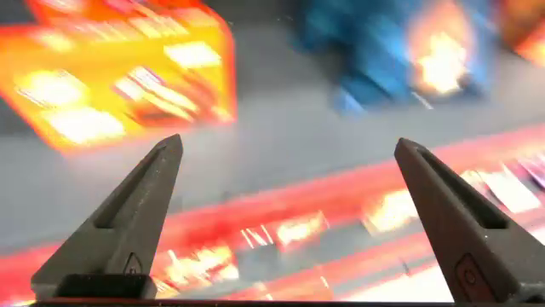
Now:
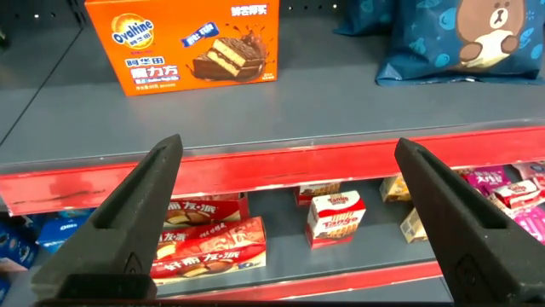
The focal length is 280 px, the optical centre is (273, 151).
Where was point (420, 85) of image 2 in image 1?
[379, 108]
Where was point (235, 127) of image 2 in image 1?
[188, 181]
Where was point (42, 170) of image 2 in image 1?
out of view
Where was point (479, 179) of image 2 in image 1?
hidden
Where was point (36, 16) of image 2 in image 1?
out of view
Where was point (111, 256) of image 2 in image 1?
on the gripper
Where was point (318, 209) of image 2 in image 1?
hidden
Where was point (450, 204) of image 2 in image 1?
on the gripper
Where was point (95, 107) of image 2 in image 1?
[15, 170]
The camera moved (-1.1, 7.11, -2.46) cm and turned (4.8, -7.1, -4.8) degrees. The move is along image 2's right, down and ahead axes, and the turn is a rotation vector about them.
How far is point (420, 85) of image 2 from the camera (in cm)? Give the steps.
Same point in image 1: (379, 108)
Lens distortion: small
Without the rotation = (379, 108) rotated by (-4.8, 7.1, 4.8) degrees = (422, 141)
Shift in y = 141 - 85 = 56 px
Pixels from centre = 141 - 151 = -10 px
Depth = (focal length * move down - pixels from centre * move ahead) / shift = (280 * 7.11 - (-10) * (-2.46)) / 56 = (1990.8 - 24.6) / 56 = 1966.2 / 56 = 35.1 cm
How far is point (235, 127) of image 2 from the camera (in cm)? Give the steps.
Same point in image 1: (188, 181)
Lens distortion: small
Without the rotation = (188, 181) rotated by (-4.8, 7.1, 4.8) degrees = (221, 198)
Shift in y = 198 - 127 = 71 px
Pixels from centre = 198 - 151 = 47 px
Depth = (focal length * move down - pixels from centre * move ahead) / shift = (280 * 7.11 - 47 * (-2.46)) / 71 = (1990.8 - (-115.62)) / 71 = 2106.42 / 71 = 29.7 cm
